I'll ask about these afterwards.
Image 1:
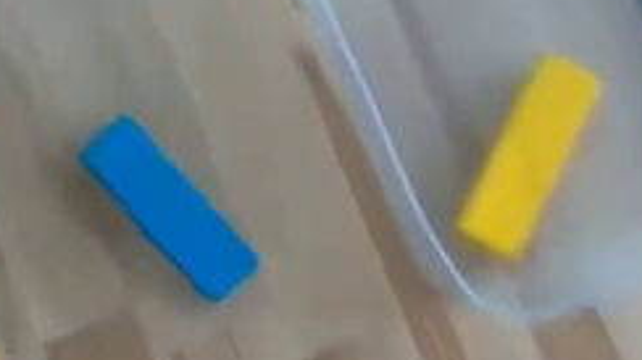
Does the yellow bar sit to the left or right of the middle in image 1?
Right
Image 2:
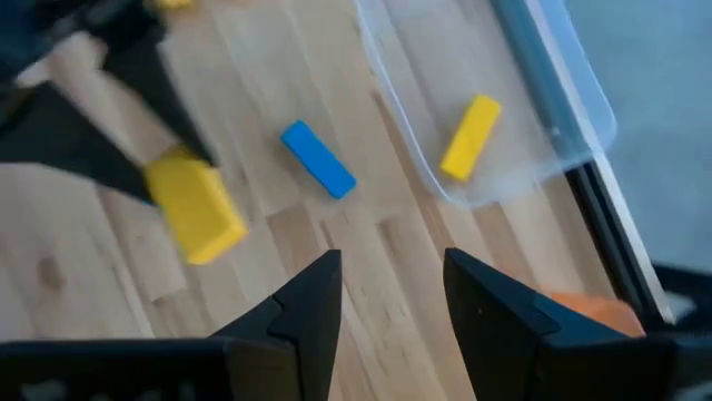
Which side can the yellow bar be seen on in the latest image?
Right
